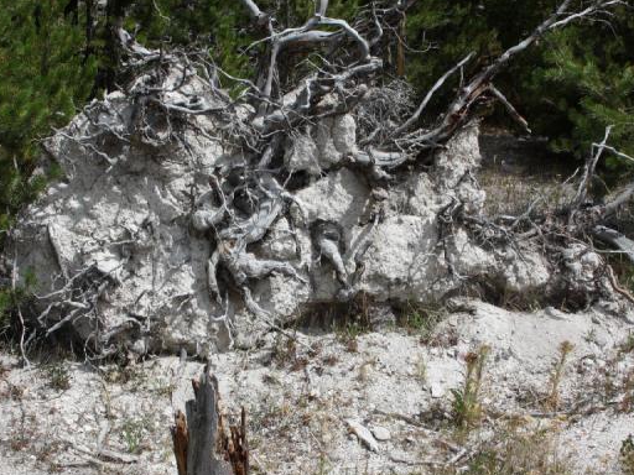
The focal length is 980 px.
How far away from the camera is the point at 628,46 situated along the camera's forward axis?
10008 mm

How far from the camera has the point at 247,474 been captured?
14.0 ft

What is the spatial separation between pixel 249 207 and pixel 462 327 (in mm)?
1736

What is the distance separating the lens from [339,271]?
6.74 m

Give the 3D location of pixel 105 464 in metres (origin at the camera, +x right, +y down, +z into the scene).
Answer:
(-1.18, 1.27, 5.45)

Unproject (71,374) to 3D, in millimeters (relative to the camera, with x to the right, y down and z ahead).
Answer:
(-1546, 861, 6143)

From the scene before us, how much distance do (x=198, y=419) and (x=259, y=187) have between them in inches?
104

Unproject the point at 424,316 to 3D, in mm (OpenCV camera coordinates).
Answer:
(776, 570, 7100)

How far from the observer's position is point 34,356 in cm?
629

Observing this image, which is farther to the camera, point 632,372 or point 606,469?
point 632,372

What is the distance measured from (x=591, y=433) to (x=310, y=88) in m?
2.94

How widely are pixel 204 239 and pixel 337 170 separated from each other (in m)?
1.12

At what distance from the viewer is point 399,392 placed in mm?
6367

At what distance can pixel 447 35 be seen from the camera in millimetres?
10926

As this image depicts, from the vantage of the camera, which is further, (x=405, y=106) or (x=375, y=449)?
(x=405, y=106)

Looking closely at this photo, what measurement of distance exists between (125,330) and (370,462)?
5.94ft

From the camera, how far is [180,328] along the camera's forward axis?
21.1ft

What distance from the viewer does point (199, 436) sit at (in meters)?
4.34

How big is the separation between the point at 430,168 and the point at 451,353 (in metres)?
1.49

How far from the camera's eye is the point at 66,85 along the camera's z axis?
6.51 meters

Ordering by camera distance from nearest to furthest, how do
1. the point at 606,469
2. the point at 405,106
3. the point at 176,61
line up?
the point at 606,469 → the point at 176,61 → the point at 405,106

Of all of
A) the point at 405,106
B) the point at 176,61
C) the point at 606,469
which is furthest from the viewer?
the point at 405,106
